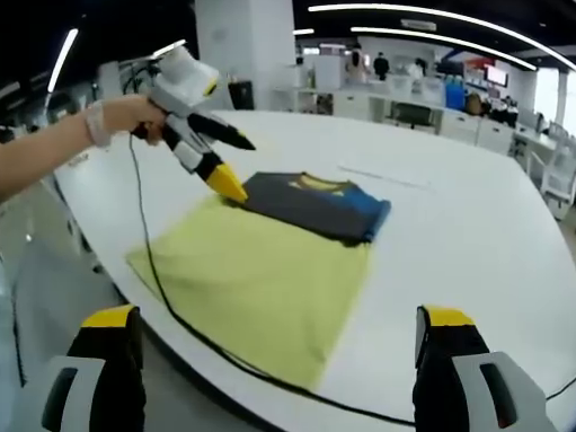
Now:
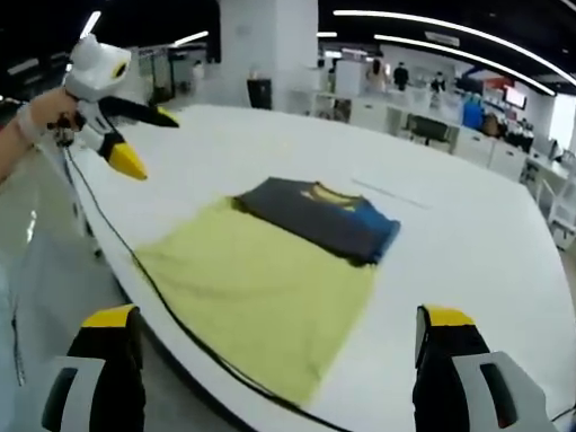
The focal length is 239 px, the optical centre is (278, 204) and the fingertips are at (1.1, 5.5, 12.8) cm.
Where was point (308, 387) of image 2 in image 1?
[313, 370]
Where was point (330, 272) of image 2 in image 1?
[324, 255]
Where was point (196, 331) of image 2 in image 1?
[196, 325]
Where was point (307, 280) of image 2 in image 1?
[301, 265]
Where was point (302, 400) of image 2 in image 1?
[309, 384]
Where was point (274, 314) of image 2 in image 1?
[272, 300]
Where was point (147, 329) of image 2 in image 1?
[148, 330]
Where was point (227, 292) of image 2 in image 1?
[223, 284]
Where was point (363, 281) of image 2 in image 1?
[358, 261]
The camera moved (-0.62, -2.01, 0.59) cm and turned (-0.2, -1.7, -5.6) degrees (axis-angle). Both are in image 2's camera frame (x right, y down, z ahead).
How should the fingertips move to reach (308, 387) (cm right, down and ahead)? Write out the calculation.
In image 1: (313, 370)
Lens distortion: too large to triangulate
Depth ≈ 20.7 cm
Right of the camera ≈ 3.4 cm
Down from the camera ≈ 20.3 cm
From the fingertips = (right, down, depth) - fingertips = (3.4, 20.3, 20.7) - (1.1, 5.5, 12.8) = (2.3, 14.8, 7.9) cm
Between the fingers? no
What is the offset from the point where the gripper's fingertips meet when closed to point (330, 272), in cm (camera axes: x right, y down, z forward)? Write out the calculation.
In image 1: (324, 255)
Lens distortion: too large to triangulate
Depth ≈ 35.8 cm
Right of the camera ≈ 8.3 cm
Down from the camera ≈ 10.7 cm
From the fingertips = (right, down, depth) - fingertips = (8.3, 10.7, 35.8) - (1.1, 5.5, 12.8) = (7.2, 5.2, 23.0) cm
Between the fingers? no
